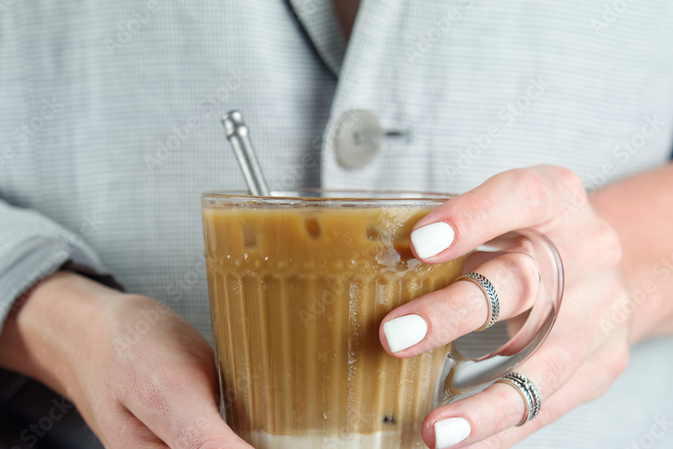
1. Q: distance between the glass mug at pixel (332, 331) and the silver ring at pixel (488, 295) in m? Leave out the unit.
0.049
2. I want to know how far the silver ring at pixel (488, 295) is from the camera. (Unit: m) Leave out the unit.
0.258
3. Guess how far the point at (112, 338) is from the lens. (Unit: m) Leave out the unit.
0.286
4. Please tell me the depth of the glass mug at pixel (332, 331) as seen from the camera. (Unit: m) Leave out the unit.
0.263
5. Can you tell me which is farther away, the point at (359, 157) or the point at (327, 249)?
point at (359, 157)
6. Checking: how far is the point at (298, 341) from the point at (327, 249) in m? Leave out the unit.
0.034
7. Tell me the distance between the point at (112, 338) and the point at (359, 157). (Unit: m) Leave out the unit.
0.128
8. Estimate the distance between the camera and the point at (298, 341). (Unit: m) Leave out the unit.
0.267
